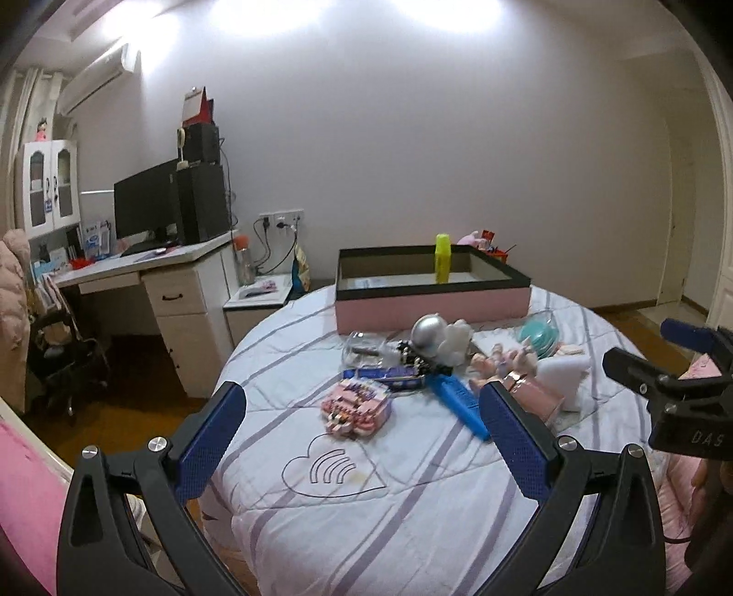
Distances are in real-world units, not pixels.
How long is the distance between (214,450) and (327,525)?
0.106 m

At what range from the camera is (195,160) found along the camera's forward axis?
3.293ft

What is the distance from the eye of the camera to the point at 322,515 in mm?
137

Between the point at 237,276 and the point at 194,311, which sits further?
the point at 237,276

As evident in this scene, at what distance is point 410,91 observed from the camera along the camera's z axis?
116.6cm

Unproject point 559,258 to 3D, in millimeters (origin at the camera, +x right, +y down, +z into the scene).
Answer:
(1357, -290, 1548)

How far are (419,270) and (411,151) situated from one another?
1041 millimetres

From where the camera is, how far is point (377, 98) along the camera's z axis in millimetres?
1182

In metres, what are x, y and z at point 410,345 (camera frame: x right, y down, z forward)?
(0.057, 0.049, 0.307)

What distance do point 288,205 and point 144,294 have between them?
122.8 cm

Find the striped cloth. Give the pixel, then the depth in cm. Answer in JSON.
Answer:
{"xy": [321, 527], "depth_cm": 12.8}

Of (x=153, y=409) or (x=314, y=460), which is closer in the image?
(x=314, y=460)

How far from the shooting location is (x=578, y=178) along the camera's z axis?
133.8 centimetres

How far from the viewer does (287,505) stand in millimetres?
143

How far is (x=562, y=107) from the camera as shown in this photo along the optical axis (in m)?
1.149

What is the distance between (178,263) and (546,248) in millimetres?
2017

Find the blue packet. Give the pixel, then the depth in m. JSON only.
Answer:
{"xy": [390, 375], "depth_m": 0.254}

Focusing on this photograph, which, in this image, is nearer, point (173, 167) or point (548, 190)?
point (173, 167)

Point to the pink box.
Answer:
(431, 307)

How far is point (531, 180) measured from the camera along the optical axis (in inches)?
53.47
